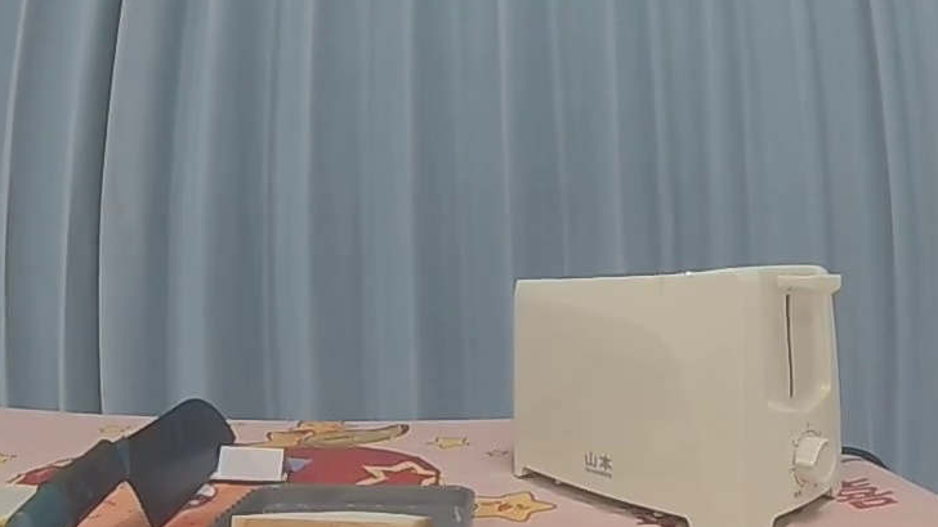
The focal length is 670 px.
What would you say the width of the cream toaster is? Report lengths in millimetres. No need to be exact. 149 mm
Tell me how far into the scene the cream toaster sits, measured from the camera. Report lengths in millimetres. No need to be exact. 386 mm
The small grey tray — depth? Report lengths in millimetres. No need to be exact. 428 mm
